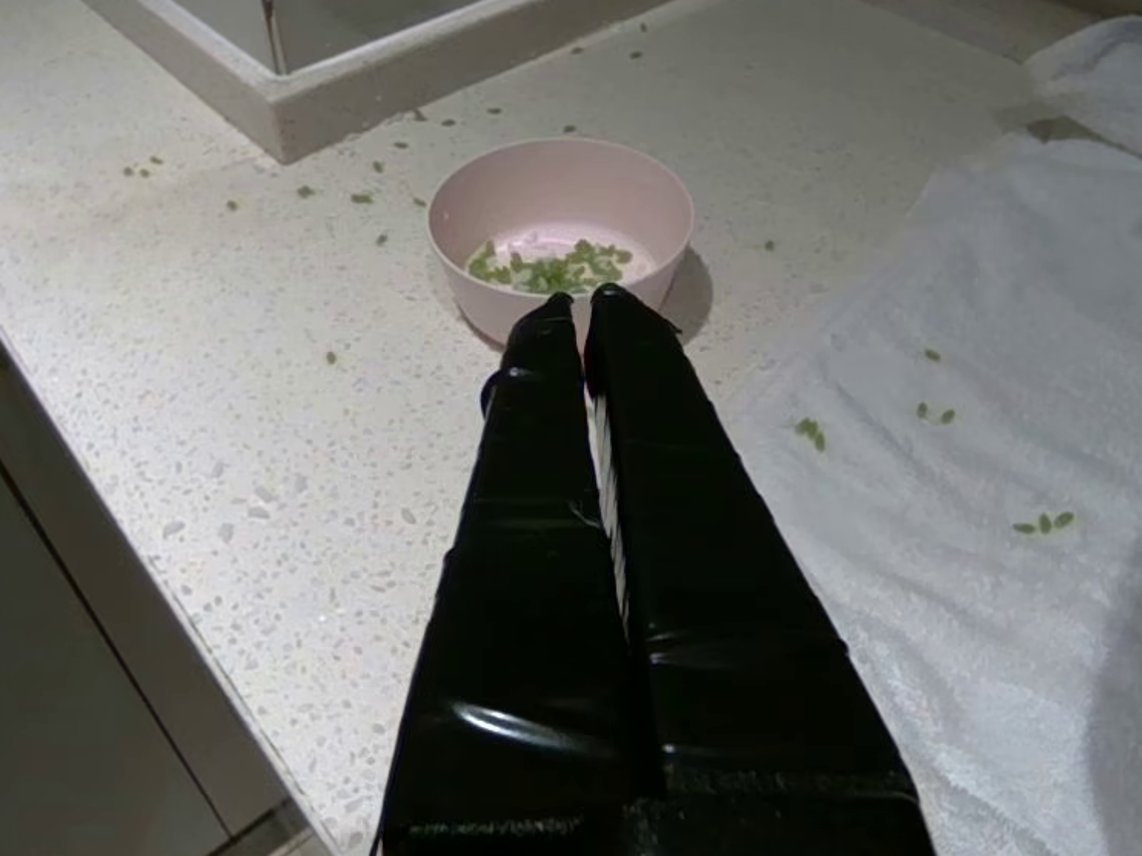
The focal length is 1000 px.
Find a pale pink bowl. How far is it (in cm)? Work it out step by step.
Pixel: (561, 189)
Edges: (440, 257), (692, 203)
Size in the image = sqrt((692 - 440)^2 + (257 - 203)^2) = 258 px
Physical size: about 12.0 cm
Depth = focal length * physical size / size in the image = 1000 * 12.0 / 258 = 46.5 cm
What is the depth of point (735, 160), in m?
0.549
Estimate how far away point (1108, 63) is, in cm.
52.0
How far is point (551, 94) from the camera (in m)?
0.607
